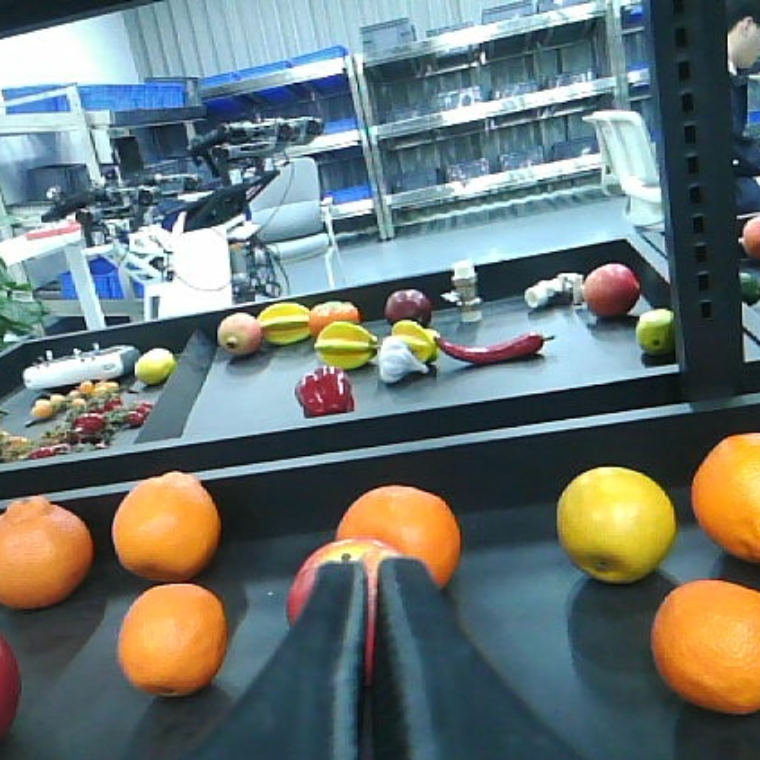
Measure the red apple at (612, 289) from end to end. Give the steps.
Actual size ≈ 7.5 cm
Opposite edges: (585, 294), (638, 285)
Size in pixels = √((638 - 585)² + (294 - 285)²) = 54 px
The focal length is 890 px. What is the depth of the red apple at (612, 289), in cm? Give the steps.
Distance = focal length · actual size / size in pixels = 890 · 7.5 / 54 = 123.6 cm
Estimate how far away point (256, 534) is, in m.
0.869
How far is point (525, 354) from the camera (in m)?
1.252
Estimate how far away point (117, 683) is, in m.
0.677
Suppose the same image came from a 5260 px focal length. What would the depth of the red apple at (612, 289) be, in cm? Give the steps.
Distance = focal length · actual size / size in pixels = 5260 · 7.5 / 54 = 730.6 cm
